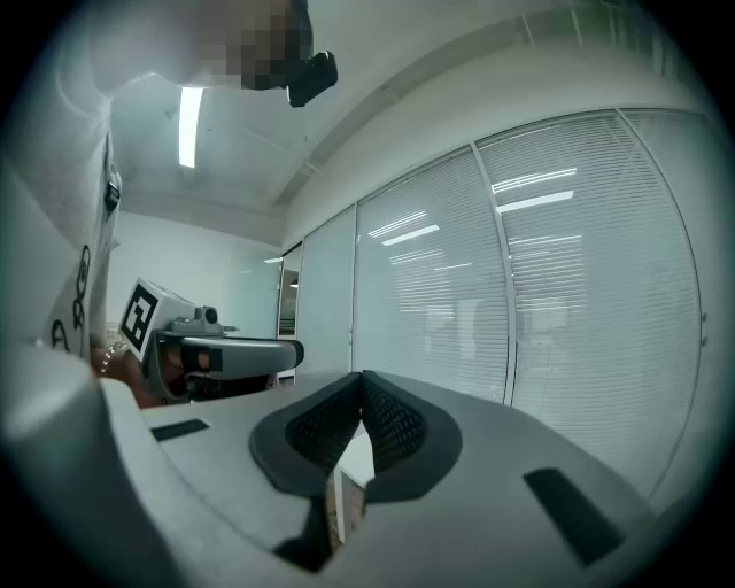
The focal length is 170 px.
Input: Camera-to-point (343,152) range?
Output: The depth of point (343,152) is 6.3 feet.
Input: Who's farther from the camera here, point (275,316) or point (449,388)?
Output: Between point (449,388) and point (275,316), the one that lies farther from the camera is point (275,316).
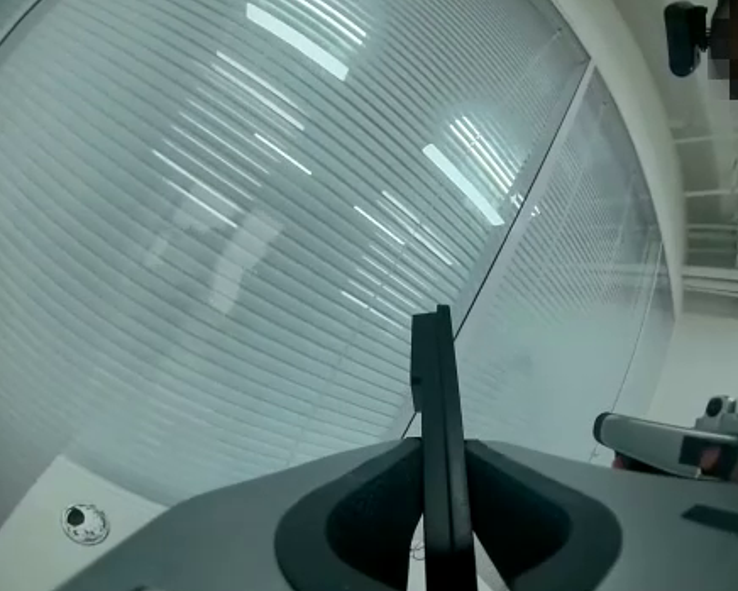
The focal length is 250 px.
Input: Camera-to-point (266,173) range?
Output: The depth of point (266,173) is 1.1 feet.
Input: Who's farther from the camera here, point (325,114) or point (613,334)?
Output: Between point (613,334) and point (325,114), the one that lies farther from the camera is point (613,334).
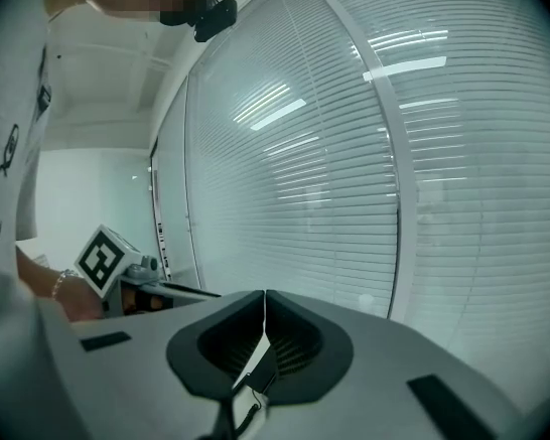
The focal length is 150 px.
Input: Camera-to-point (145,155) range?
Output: The depth of point (145,155) is 7.1 feet.
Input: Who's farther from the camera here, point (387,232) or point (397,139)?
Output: Between point (397,139) and point (387,232), the one that lies farther from the camera is point (387,232).
